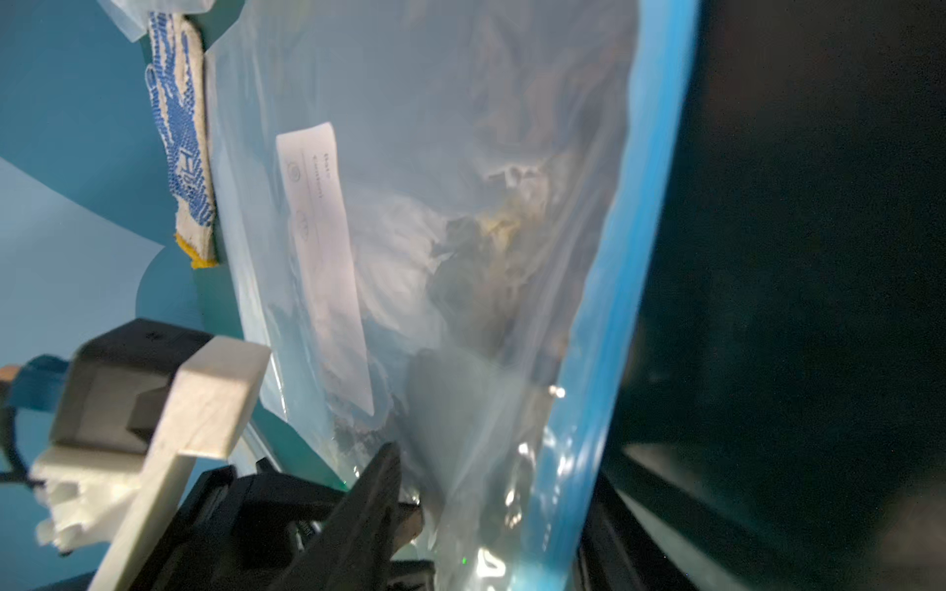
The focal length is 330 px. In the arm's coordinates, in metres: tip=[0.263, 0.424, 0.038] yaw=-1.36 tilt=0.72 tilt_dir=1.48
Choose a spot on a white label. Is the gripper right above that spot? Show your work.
White label: pixel (307, 150)
Going straight down, the gripper lands at: (513, 430)
Offset right in the picture ≈ -0.110 m
Offset up in the picture ≈ 0.087 m
Picture right, in the arm's axes = (cos(yaw), sin(yaw)) = (cos(-1.36), sin(-1.36)) = (0.209, -0.978)
Picture up, in the arm's axes = (-sin(yaw), cos(yaw)) = (0.978, 0.209)
Move = offset right × picture right + offset up × picture up = -0.110 × (0.209, -0.978) + 0.087 × (0.978, 0.209) = (0.062, 0.126) m
Goal = tip + move = (0.263, 0.424) + (0.062, 0.126) = (0.325, 0.550) m
Length of the move = √(0.062² + 0.126²) = 0.140 m
Lined up (within 0.02 m)? 0.140 ≥ 0.02, so no
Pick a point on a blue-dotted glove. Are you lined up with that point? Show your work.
Blue-dotted glove: pixel (175, 70)
Going straight down, the gripper lands at: (513, 430)
Offset right in the picture ≈ -0.321 m
Offset up in the picture ≈ 0.154 m
Picture right, in the arm's axes = (cos(yaw), sin(yaw)) = (cos(-1.36), sin(-1.36)) = (0.209, -0.978)
Picture up, in the arm's axes = (-sin(yaw), cos(yaw)) = (0.978, 0.209)
Move = offset right × picture right + offset up × picture up = -0.321 × (0.209, -0.978) + 0.154 × (0.978, 0.209) = (0.084, 0.346) m
Goal = tip + move = (0.263, 0.424) + (0.084, 0.346) = (0.347, 0.770) m
Length of the move = √(0.084² + 0.346²) = 0.356 m
Lined up (within 0.02 m)? 0.356 ≥ 0.02, so no
